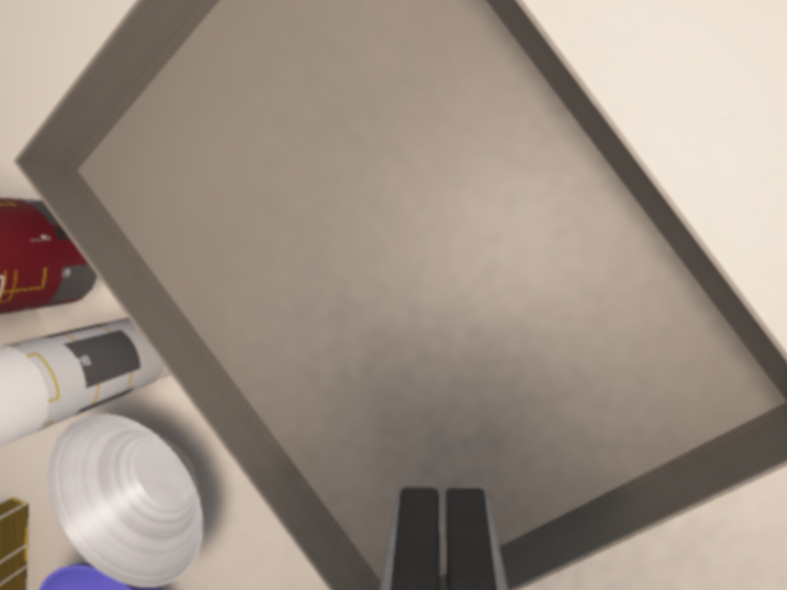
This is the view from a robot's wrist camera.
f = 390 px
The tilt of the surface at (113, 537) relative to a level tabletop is 44°.
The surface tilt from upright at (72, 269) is 0°.
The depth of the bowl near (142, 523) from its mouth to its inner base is 3.4 centimeters.
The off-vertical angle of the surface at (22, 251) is 0°.
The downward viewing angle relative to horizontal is 71°.
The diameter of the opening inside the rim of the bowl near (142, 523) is 12.3 centimeters.
